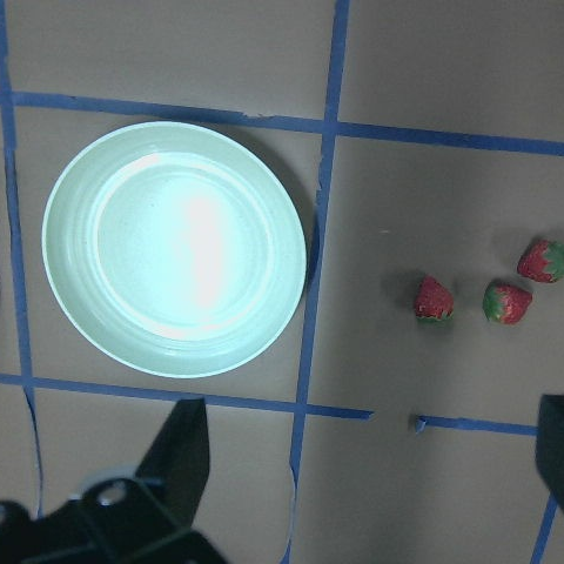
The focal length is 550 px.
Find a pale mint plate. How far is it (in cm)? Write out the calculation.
Position in the image: (174, 249)
Endpoints: (42, 249), (304, 249)
Size in pixels = 304 - 42 = 262 px
Real size ≈ 19.5 cm
Depth = focal length · real size / size in pixels = 550 · 19.5 / 262 = 40.9 cm
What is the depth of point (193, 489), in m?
0.13
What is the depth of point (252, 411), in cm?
47.9
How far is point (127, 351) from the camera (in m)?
0.44
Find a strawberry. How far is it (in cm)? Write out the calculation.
Position in the image: (545, 263)
Endpoints: (541, 281), (549, 240)
Size in pixels = √((549 - 541)² + (281 - 240)²) = 42 px
Real size ≈ 3.0 cm
Depth = focal length · real size / size in pixels = 550 · 3.0 / 42 = 39.3 cm
